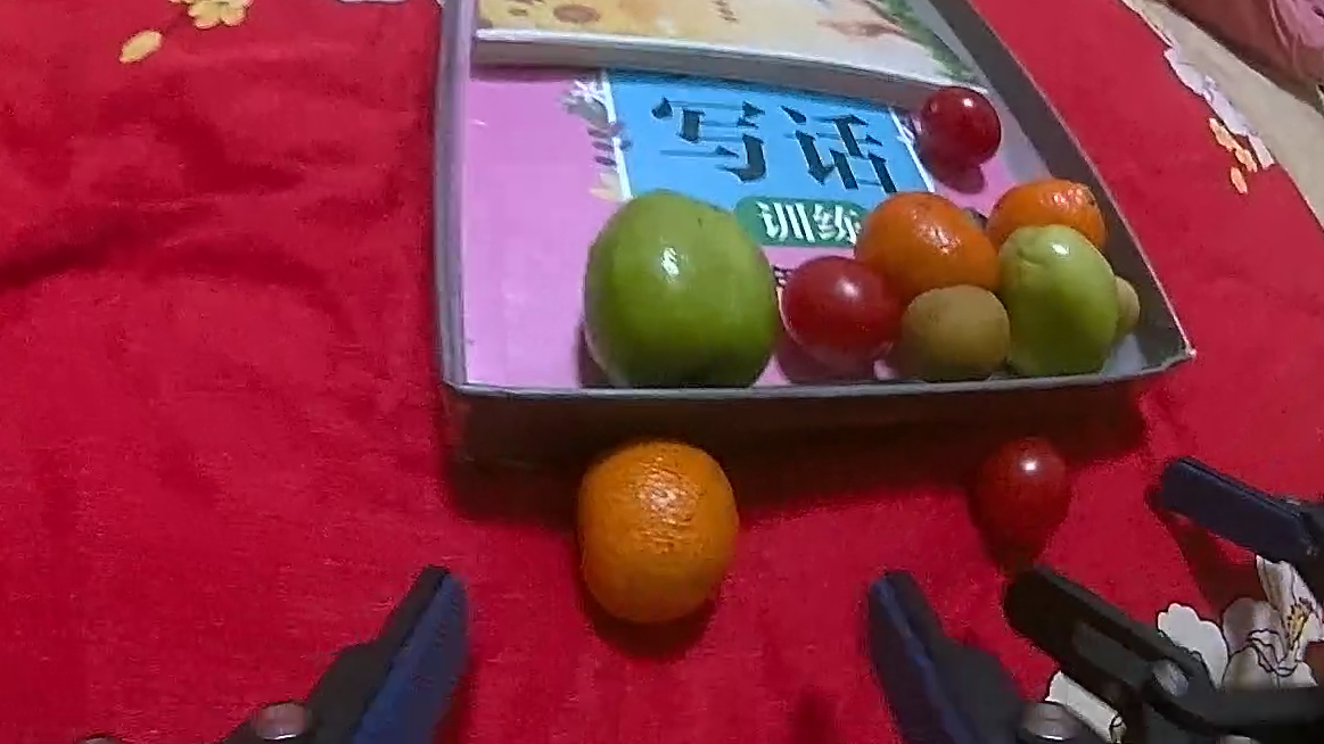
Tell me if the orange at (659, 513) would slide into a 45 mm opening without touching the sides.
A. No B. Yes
B. Yes
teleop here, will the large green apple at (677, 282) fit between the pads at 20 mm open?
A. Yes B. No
B. No
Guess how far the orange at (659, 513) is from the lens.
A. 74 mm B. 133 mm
B. 133 mm
